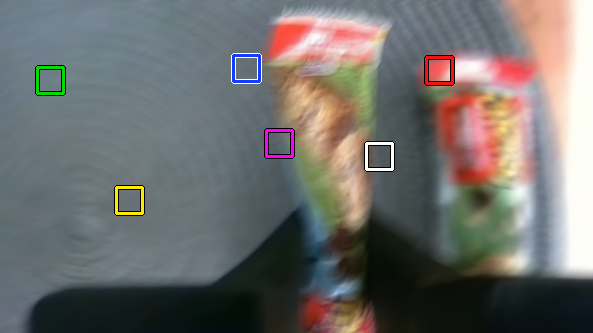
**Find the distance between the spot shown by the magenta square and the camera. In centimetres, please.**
11.8 cm

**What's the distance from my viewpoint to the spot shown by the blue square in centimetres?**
11.8 cm

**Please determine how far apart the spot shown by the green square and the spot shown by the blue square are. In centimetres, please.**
7.8 cm

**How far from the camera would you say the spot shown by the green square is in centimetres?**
11.8 cm

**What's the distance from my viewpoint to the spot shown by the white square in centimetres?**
11.8 cm

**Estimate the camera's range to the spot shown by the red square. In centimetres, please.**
10.6 cm

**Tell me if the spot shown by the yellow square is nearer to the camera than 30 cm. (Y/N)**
Y

